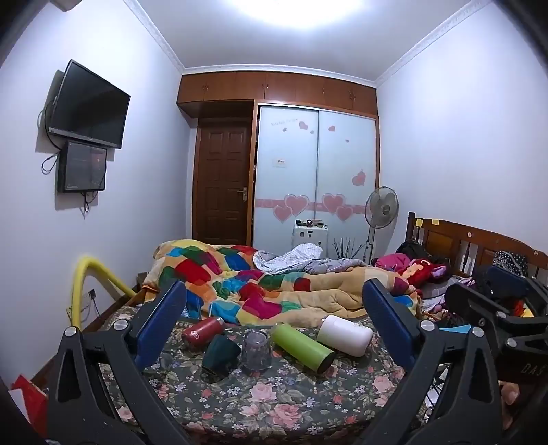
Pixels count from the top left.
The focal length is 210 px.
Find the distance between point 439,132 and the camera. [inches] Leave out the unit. 46.6
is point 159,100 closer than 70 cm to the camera Nope
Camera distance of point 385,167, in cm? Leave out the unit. 218.0
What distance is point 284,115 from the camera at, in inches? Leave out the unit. 88.6
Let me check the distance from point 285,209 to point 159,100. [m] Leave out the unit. 1.886
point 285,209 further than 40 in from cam Yep
